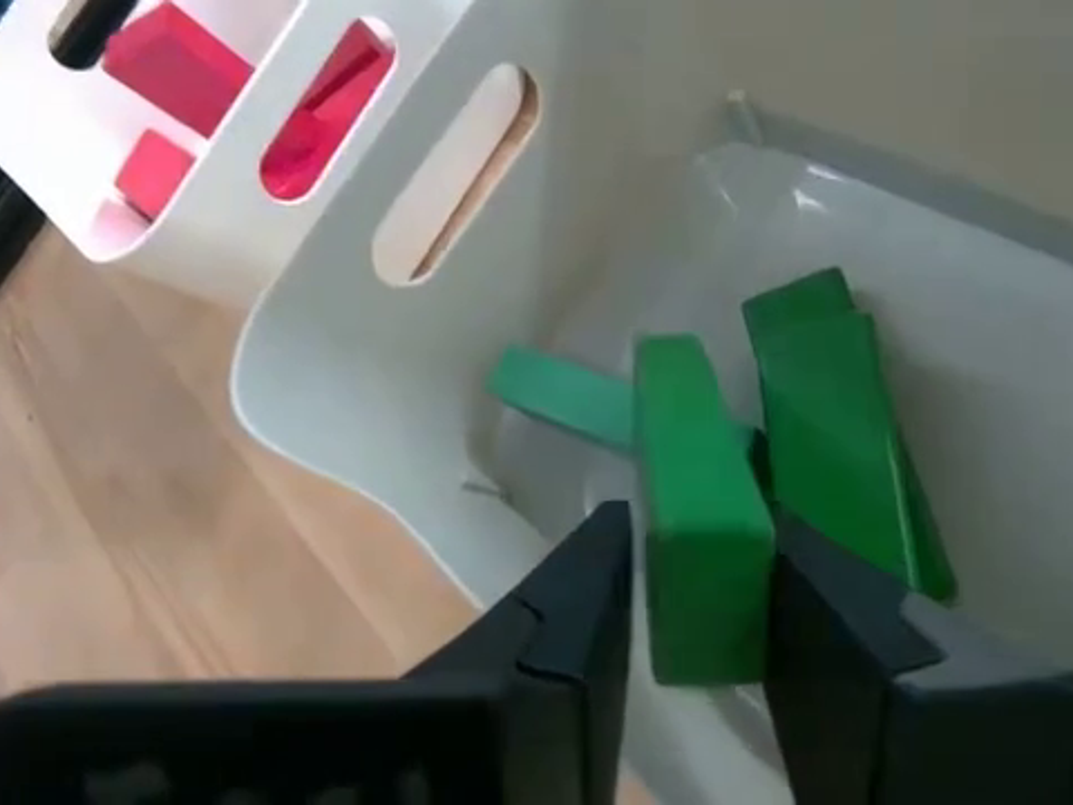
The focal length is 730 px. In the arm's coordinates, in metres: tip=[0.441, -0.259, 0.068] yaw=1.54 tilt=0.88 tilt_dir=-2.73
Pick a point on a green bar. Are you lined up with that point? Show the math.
Green bar: pixel (703, 526)
Where the gripper would land if lowered vertically: (695, 526)
Error right in the image ≈ 0.011 m
Error up in the image ≈ -0.007 m
Image right, in the arm's axes = (cos(yaw), sin(yaw)) = (cos(1.54), sin(1.54)) = (0.031, 1.000)
Image up, in the arm's axes = (-sin(yaw), cos(yaw)) = (-1.000, 0.031)
Move = error right × image right + error up × image up = 0.011 × (0.031, 1.000) + (-0.007) × (-1.000, 0.031) = (0.007, 0.011) m
Goal = tip + move = (0.441, -0.259) + (0.007, 0.011) = (0.448, -0.248) m
Length of the move = √(0.007² + 0.011²) = 0.013 m
Lined up (within 0.02 m)? 0.013 < 0.02, so yes
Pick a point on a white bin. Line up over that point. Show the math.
White bin: pixel (343, 383)
Where the gripper would land if lowered vertically: (695, 526)
Error right in the image ≈ -0.088 m
Error up in the image ≈ 0.043 m
Image right, in the arm's axes = (cos(yaw), sin(yaw)) = (cos(1.54), sin(1.54)) = (0.031, 1.000)
Image up, in the arm's axes = (-sin(yaw), cos(yaw)) = (-1.000, 0.031)
Move = error right × image right + error up × image up = -0.088 × (0.031, 1.000) + 0.043 × (-1.000, 0.031) = (-0.046, -0.087) m
Goal = tip + move = (0.441, -0.259) + (-0.046, -0.087) = (0.395, -0.346) m
Length of the move = √((-0.046)² + (-0.087)²) = 0.098 m
Lined up to begin with (within 0.02 m)? 0.098 ≥ 0.02, so no
